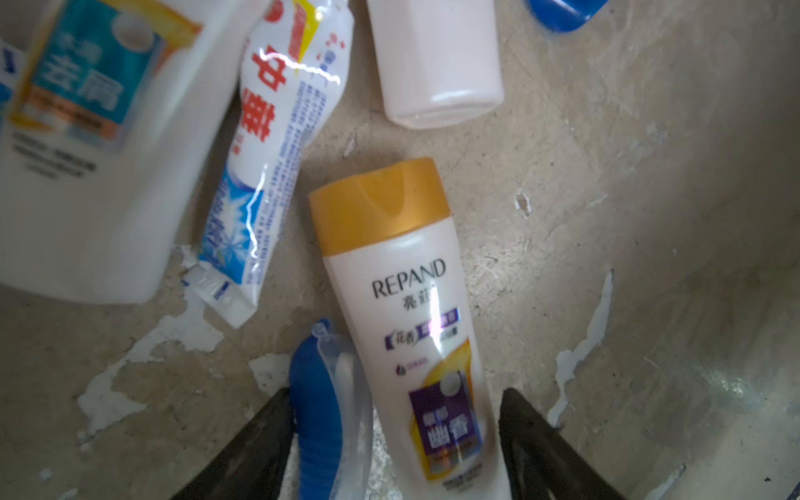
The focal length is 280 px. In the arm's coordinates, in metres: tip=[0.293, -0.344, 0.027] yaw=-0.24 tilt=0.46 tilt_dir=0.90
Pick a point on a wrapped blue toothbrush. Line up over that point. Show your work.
Wrapped blue toothbrush: at (313, 411)
Going straight down, the gripper lands at: (398, 405)
Offset right in the image ≈ -0.027 m
Offset up in the image ≈ 0.004 m
Image right, in the arm's axes = (cos(yaw), sin(yaw)) = (cos(-0.24), sin(-0.24)) = (0.971, -0.238)
Image up, in the arm's axes = (-sin(yaw), cos(yaw)) = (0.238, 0.971)
Move = offset right * image right + offset up * image up = -0.027 * (0.971, -0.238) + 0.004 * (0.238, 0.971) = (-0.025, 0.010) m
New position = tip + move = (0.293, -0.344) + (-0.025, 0.010) = (0.268, -0.334) m
Length of the move = sqrt((-0.025)^2 + 0.010^2) = 0.027 m
Lined up before moving (within 0.02 m)? 0.027 >= 0.02, so no
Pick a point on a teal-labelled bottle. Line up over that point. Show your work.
Teal-labelled bottle: at (87, 208)
Going straight down, the gripper lands at: (398, 405)
Offset right in the image ≈ -0.072 m
Offset up in the image ≈ 0.061 m
Image right, in the arm's axes = (cos(yaw), sin(yaw)) = (cos(-0.24), sin(-0.24)) = (0.971, -0.238)
Image up, in the arm's axes = (-sin(yaw), cos(yaw)) = (0.238, 0.971)
Move = offset right * image right + offset up * image up = -0.072 * (0.971, -0.238) + 0.061 * (0.238, 0.971) = (-0.055, 0.076) m
New position = tip + move = (0.293, -0.344) + (-0.055, 0.076) = (0.238, -0.268) m
Length of the move = sqrt((-0.055)^2 + 0.076^2) = 0.094 m
Lined up before moving (within 0.02 m)? 0.094 >= 0.02, so no
